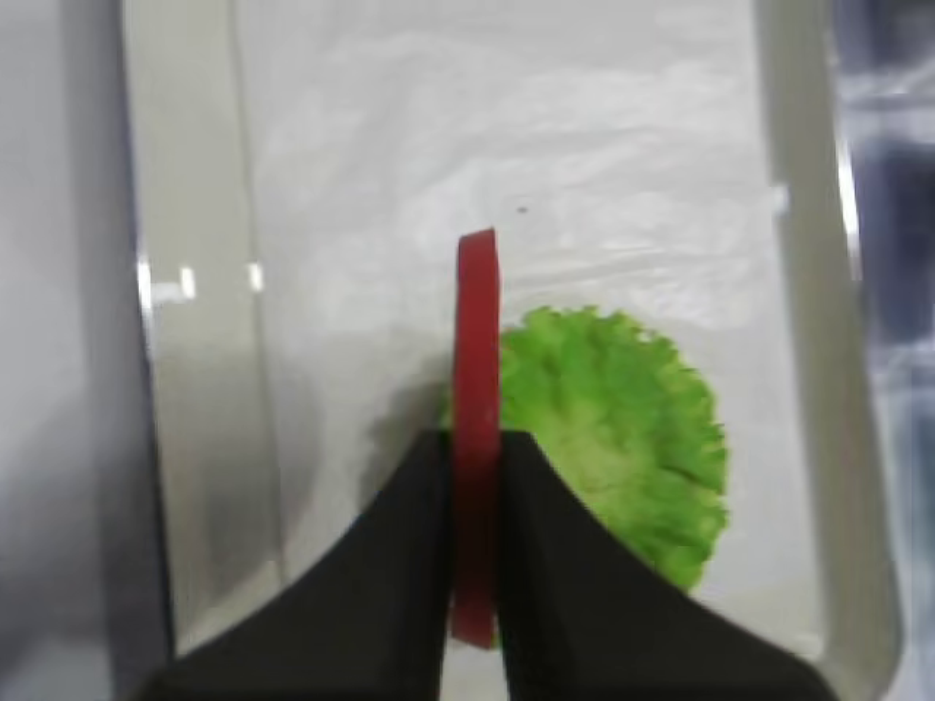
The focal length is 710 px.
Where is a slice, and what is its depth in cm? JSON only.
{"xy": [475, 367], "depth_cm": 11.3}
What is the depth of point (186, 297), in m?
0.232
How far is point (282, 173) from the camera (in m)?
0.242
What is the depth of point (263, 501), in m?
0.233
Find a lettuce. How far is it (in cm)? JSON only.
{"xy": [621, 430], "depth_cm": 24.8}
